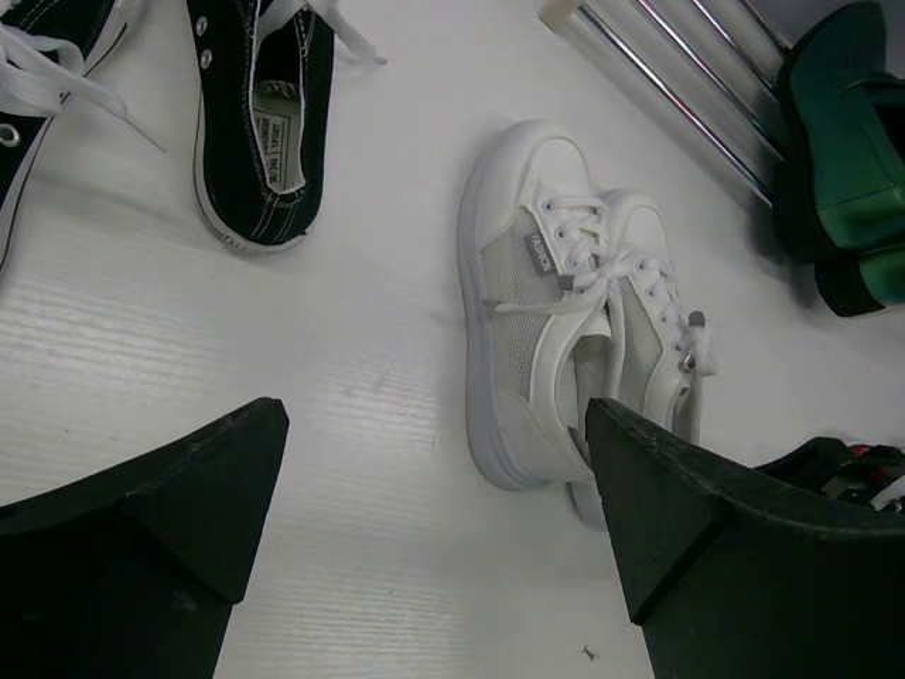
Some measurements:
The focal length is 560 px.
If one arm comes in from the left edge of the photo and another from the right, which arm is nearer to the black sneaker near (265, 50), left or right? Left.
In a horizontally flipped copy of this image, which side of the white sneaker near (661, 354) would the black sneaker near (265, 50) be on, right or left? Right.
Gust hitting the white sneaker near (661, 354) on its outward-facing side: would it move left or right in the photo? Left.
